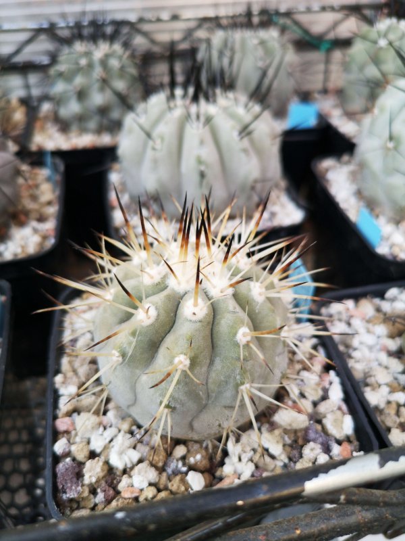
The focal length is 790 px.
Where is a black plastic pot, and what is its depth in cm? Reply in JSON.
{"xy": [189, 500], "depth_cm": 18.7}
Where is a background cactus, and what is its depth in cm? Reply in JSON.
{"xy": [200, 149], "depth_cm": 32.7}
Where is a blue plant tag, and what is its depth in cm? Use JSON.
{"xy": [302, 288], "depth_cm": 29.0}
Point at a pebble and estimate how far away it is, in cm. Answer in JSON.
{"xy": [290, 419], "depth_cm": 26.6}
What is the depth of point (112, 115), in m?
0.434
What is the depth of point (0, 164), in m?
0.345
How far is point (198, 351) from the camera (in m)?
0.228
